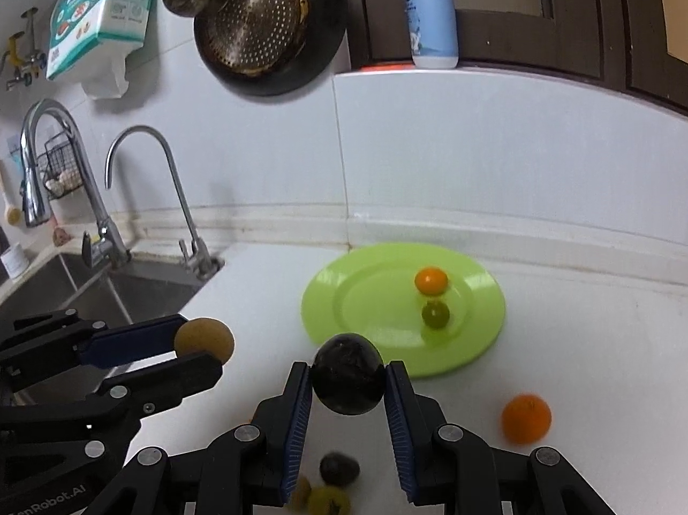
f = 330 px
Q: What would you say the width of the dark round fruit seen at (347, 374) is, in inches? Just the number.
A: 1.1
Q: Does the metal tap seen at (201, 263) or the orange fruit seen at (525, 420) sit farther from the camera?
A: metal tap
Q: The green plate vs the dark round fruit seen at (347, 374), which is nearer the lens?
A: dark round fruit
